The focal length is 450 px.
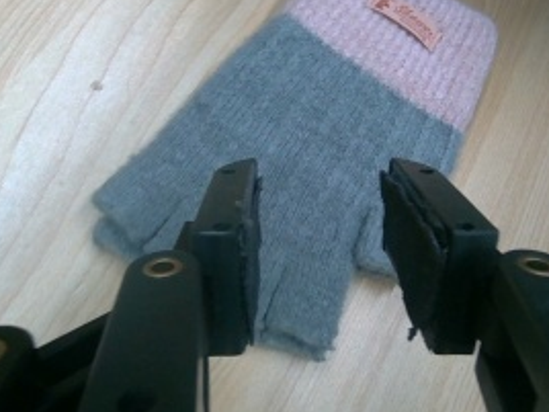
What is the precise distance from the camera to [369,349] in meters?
0.171

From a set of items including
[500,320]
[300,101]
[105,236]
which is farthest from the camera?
[300,101]

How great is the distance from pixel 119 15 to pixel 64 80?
0.122ft

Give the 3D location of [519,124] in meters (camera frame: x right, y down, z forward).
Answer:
(0.122, -0.041, 0.216)

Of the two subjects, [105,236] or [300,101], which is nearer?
[105,236]

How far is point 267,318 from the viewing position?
15.9 centimetres

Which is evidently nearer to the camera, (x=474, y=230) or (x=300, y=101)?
(x=474, y=230)

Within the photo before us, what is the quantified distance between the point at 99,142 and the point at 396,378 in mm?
145

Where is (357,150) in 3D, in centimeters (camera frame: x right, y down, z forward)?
(3.5, -2.3, 18.5)

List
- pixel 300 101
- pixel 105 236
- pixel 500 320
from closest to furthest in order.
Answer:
pixel 500 320 → pixel 105 236 → pixel 300 101

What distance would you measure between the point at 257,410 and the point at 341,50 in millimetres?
153

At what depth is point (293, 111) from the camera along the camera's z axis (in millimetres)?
184

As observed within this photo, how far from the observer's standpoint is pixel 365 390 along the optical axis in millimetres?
166

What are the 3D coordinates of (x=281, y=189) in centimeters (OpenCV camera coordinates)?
(0.3, -0.6, 17.5)

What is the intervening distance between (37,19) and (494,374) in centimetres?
19.7

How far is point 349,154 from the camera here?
18.3 cm

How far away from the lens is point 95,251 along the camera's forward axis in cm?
16.0

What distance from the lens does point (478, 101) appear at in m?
0.214

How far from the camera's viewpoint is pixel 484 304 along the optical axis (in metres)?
0.078

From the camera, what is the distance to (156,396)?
51mm

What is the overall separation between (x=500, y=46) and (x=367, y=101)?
93 millimetres

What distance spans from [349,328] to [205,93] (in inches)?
4.30
